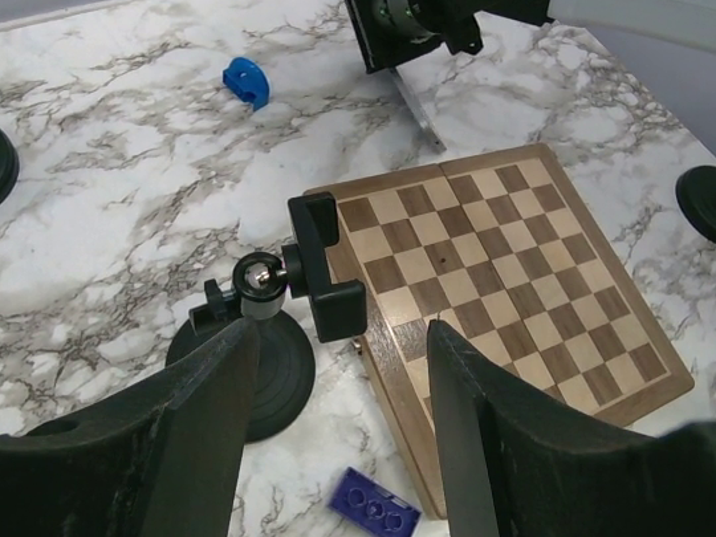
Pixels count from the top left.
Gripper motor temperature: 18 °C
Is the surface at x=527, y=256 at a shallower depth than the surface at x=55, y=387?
no
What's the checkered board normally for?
It's normally used for playing chess or checkers.
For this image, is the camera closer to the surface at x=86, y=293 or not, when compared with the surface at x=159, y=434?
no
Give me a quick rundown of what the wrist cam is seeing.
A wooden checkered game board lies on a white marble-patterned surface, with a black phone-style clamp mount on a round base next to it. There's a dark blue studded piece near the bottom and a brighter blue plastic piece toward the top. Dark gripper fingers reach in from the bottom edge, and part of some other equipment shows at the top.
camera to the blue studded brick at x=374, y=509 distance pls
about 37.5 cm
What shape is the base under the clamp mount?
Round, like a flat disc
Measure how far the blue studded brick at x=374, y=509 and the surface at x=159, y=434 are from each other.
about 33.5 cm
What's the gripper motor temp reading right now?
The gripper motor is reading 18 °C.
